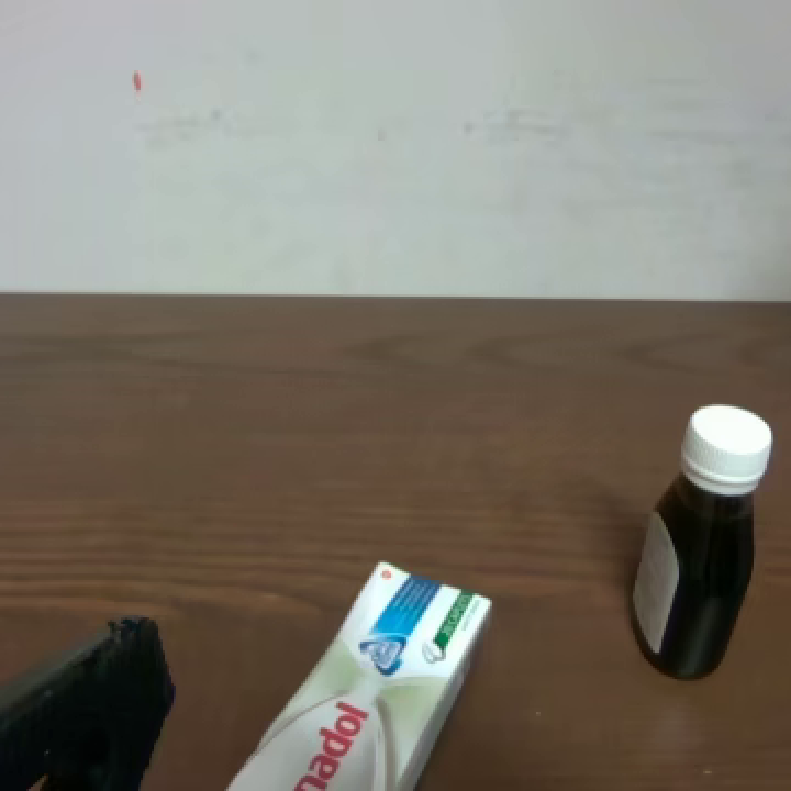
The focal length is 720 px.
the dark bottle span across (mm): 41
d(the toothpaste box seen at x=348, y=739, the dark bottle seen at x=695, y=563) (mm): 137
